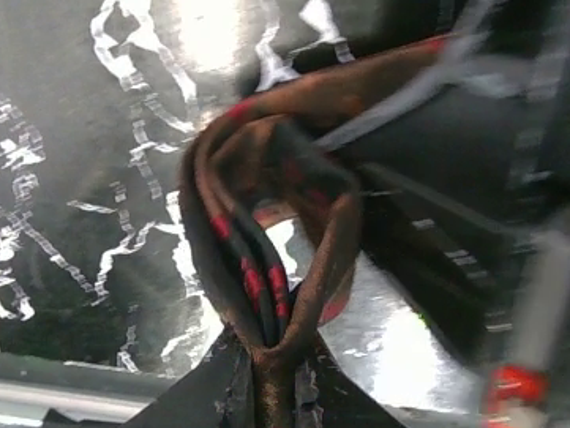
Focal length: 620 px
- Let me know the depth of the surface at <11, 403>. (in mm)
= 291
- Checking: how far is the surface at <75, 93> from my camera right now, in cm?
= 19.5
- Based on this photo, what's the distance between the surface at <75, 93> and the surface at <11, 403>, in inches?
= 6.9
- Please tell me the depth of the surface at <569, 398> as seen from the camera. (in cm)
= 9.8
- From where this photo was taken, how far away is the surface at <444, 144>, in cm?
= 12.3
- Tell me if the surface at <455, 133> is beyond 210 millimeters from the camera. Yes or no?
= no
